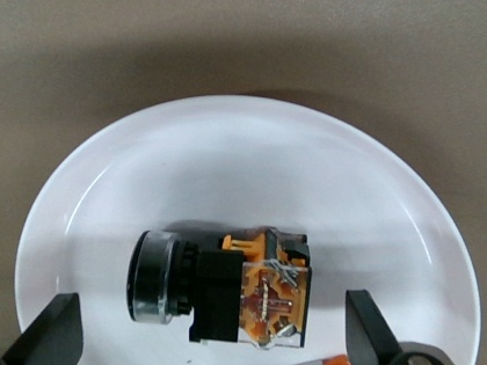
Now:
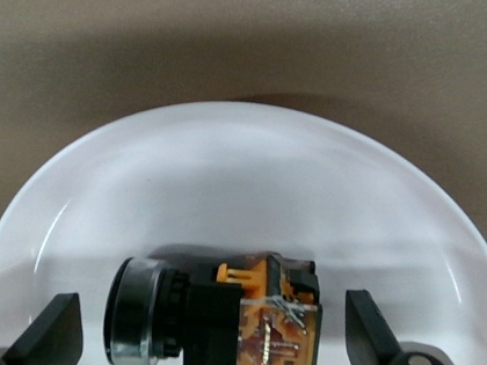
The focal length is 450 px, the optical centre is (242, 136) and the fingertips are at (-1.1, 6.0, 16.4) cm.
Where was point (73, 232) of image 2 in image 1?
[97, 211]
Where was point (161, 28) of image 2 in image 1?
[176, 33]
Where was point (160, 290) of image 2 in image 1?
[174, 257]
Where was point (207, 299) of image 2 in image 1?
[214, 263]
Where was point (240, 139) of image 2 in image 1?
[243, 128]
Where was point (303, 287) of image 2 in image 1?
[296, 254]
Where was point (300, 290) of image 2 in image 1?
[294, 256]
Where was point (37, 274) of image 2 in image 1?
[66, 248]
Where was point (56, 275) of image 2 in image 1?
[82, 248]
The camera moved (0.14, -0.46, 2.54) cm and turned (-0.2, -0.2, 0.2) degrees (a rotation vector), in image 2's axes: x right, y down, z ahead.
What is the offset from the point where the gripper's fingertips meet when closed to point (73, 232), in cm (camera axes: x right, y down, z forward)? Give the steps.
Match in image 1: (97, 211)
Lens distortion: small
Corrected for the turn = (97, 211) rotated by (0.2, 0.2, -0.2) degrees = (99, 210)
Parallax in x = 99 - 73 = 26 px
Pixels from centre = 99 - 242 = -143 px
Depth = (focal length * move right - pixels from centre * move ahead) / parallax = (450 * 0.14 - (-143) * 2.54) / 26 = (63 - (-363.22)) / 26 = 426.22 / 26 = 16.4 cm
Right of the camera = (x - centre x) * depth / focal length = (73 - 242) * 16.4 / 450 = -6.2 cm
Down from the camera = (y - centre y) * depth / focal length = (232 - 136) * 16.4 / 450 = 3.5 cm
Offset = (right, down, depth) - fingertips = (-6.2, 3.5, 16.4) - (-1.1, 6.0, 16.4) = (-5.1, -2.5, 0.0) cm
Would the fingertips close on that exact spot? no
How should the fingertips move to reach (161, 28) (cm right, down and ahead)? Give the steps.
Match in image 1: (176, 33)
Lens distortion: small
Corrected for the turn = (176, 33) rotated by (0.2, 0.2, -0.2) degrees = (177, 32)
Parallax in x = 177 - 161 = 16 px
Pixels from centre = 177 - 242 = -65 px
Depth = (focal length * move right - pixels from centre * move ahead) / parallax = (450 * 0.14 - (-65) * 2.54) / 16 = (63 - (-165.1)) / 16 = 228.1 / 16 = 14.3 cm
Right of the camera = (x - centre x) * depth / focal length = (161 - 242) * 14.3 / 450 = -2.6 cm
Down from the camera = (y - centre y) * depth / focal length = (28 - 136) * 14.3 / 450 = -3.4 cm
Offset = (right, down, depth) - fingertips = (-2.6, -3.4, 14.3) - (-1.1, 6.0, 16.4) = (-1.5, -9.4, -2.1) cm
Would the fingertips close on that exact spot? no
